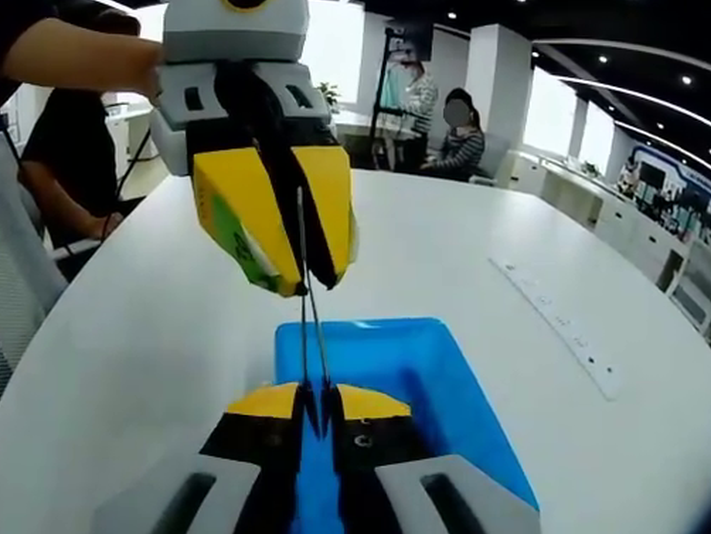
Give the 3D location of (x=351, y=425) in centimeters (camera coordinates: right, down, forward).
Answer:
(0.0, 4.7, 8.0)

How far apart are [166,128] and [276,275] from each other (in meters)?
0.073

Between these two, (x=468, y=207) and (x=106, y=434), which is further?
(x=468, y=207)

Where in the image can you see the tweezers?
[308,332]

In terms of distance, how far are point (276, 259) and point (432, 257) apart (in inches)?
14.33

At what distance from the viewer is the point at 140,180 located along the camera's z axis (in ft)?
8.024

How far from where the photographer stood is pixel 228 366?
8.10 inches

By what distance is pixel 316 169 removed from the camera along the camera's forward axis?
0.092 meters

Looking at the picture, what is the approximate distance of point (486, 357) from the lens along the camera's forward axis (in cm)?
25.9

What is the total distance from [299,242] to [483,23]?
4937mm

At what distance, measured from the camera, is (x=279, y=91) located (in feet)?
0.372

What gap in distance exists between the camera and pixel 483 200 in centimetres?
73.9

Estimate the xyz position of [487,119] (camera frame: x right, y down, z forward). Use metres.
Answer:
(1.854, -1.942, 3.431)

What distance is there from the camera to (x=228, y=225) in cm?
7.8

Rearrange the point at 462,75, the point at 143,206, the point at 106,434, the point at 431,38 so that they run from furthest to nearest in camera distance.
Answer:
the point at 462,75 → the point at 431,38 → the point at 143,206 → the point at 106,434

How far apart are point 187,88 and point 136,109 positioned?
4.755m

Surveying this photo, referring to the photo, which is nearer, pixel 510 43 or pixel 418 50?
pixel 418 50

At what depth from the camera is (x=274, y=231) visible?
75 mm
